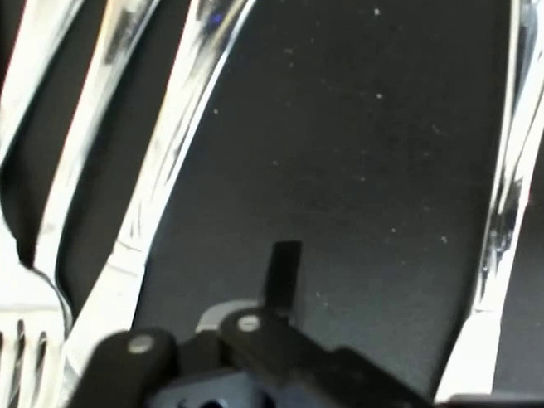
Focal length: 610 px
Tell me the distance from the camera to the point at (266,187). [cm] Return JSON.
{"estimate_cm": 18.0}
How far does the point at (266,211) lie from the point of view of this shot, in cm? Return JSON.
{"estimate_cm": 18.2}
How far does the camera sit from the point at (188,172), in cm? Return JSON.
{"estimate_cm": 18.3}
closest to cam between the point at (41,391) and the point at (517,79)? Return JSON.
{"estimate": "point at (517,79)"}
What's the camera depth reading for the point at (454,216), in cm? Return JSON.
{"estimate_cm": 17.2}
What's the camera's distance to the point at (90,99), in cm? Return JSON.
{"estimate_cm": 18.1}
